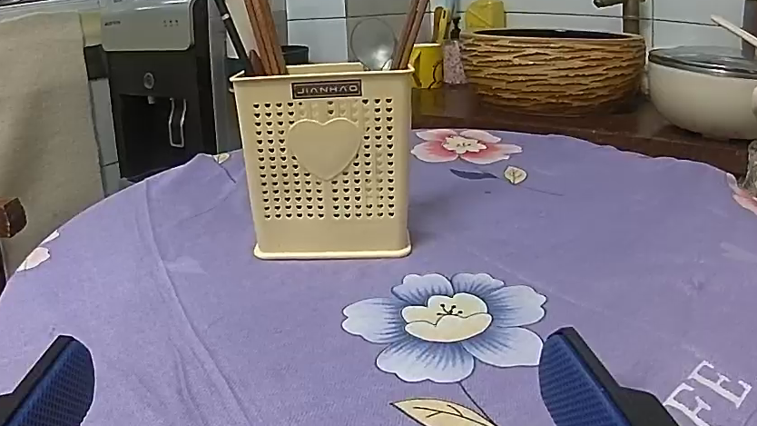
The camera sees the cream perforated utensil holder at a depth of 430 millimetres.
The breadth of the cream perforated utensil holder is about 130 millimetres.
